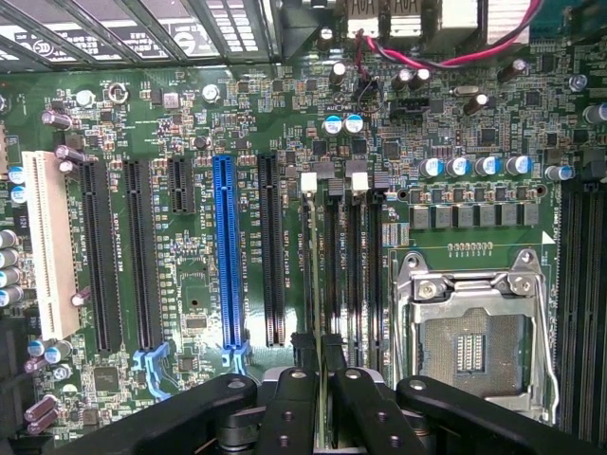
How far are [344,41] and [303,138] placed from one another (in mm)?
46

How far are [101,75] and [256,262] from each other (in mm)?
113

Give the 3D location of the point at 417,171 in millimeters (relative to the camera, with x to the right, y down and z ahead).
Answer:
(55, -29, 178)

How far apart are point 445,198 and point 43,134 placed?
0.636 feet

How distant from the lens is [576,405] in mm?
187

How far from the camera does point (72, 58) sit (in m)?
0.161

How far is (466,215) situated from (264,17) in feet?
0.401

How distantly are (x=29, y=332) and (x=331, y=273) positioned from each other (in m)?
0.151

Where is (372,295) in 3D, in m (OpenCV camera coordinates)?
(0.034, 0.031, 0.182)

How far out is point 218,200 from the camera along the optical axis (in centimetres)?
17.1

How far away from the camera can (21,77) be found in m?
0.172

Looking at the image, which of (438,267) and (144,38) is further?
(438,267)

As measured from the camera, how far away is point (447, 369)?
0.185 m

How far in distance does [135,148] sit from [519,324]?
0.205 meters

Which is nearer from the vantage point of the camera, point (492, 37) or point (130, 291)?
point (492, 37)

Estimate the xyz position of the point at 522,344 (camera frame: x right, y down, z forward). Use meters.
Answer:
(0.109, 0.056, 0.184)

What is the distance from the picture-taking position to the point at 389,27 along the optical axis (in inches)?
6.17

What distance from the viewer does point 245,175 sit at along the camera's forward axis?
17.8cm

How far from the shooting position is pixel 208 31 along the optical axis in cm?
14.0

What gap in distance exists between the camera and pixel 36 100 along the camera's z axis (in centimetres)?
17.4
